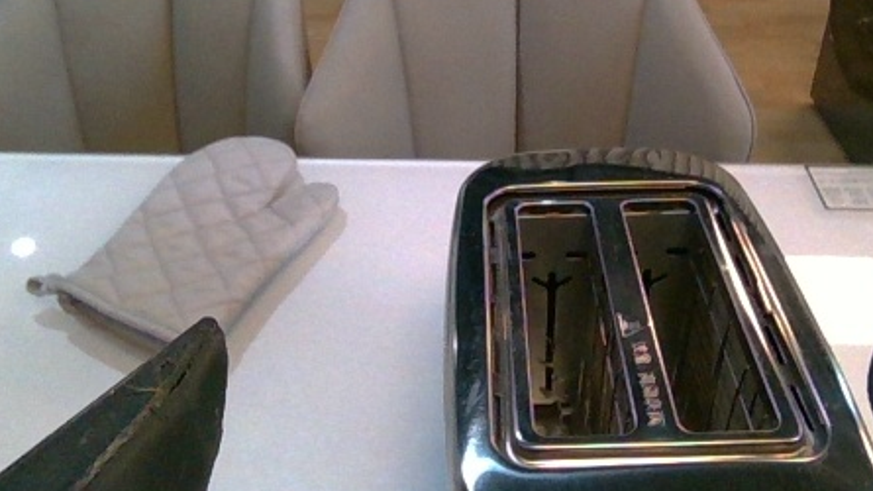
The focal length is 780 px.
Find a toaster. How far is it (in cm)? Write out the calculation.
Position in the image: (664, 466)
Edge pixels: (446, 393), (848, 393)
Span in pixels = 848 − 446 = 402 px
True span ≈ 15.1 cm
Depth = focal length × true span ÷ span in pixels = 780 × 15.1 ÷ 402 = 29.3 cm
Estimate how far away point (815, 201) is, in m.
0.722
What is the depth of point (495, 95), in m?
0.932
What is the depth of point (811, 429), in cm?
28.2
